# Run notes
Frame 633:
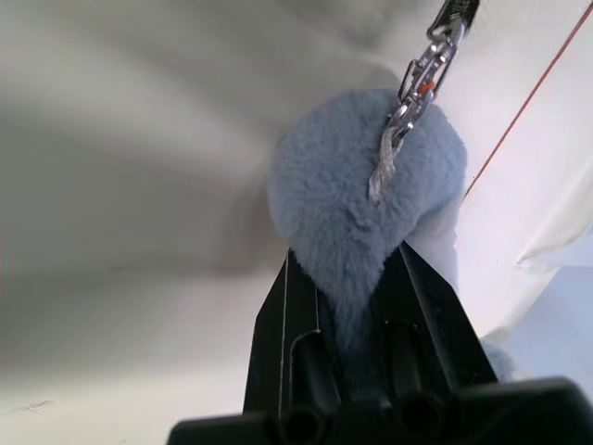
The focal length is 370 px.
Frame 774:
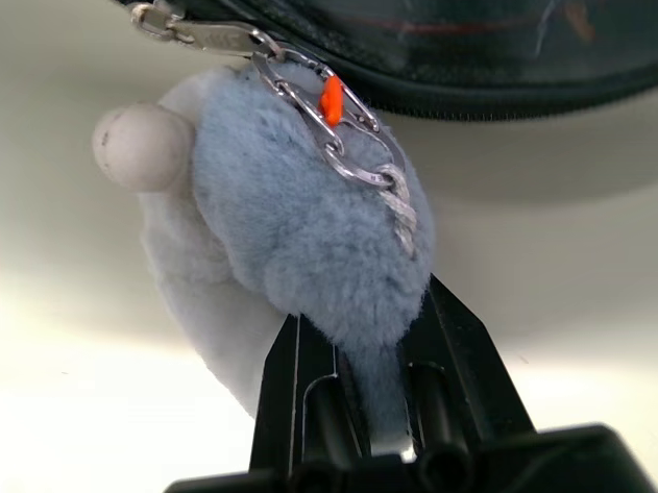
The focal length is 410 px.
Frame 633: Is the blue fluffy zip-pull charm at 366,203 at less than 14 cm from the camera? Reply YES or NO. YES
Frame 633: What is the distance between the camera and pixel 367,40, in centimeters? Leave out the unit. 8.8
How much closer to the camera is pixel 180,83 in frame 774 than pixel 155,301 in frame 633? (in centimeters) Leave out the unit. 2.1
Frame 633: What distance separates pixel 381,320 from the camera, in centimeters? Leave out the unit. 6.2
